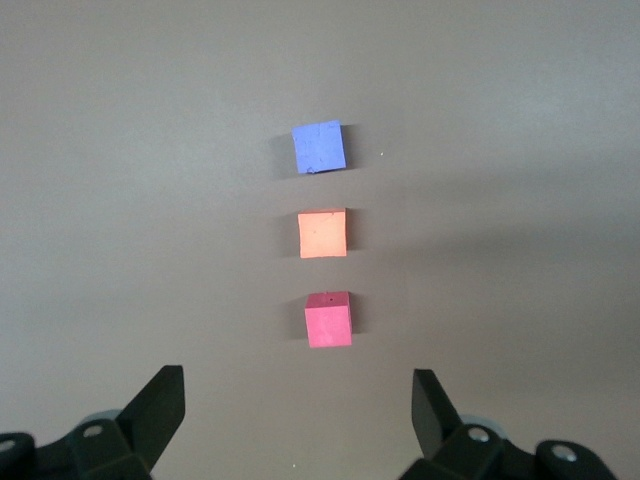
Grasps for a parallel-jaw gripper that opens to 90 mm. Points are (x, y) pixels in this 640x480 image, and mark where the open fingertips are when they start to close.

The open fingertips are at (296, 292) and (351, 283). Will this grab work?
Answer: No

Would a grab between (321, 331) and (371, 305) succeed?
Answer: No

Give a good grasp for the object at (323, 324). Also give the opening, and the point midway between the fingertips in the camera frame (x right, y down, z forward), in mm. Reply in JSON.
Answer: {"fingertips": [[301, 320], [357, 315]], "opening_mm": 81, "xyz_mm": [9, 108, 566]}

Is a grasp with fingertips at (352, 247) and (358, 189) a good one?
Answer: No

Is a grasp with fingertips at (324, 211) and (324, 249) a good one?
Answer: No

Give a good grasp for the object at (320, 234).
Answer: [[294, 232], [352, 230]]

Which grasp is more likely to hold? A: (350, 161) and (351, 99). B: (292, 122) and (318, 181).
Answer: B

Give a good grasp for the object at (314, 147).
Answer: [[290, 153], [351, 143]]

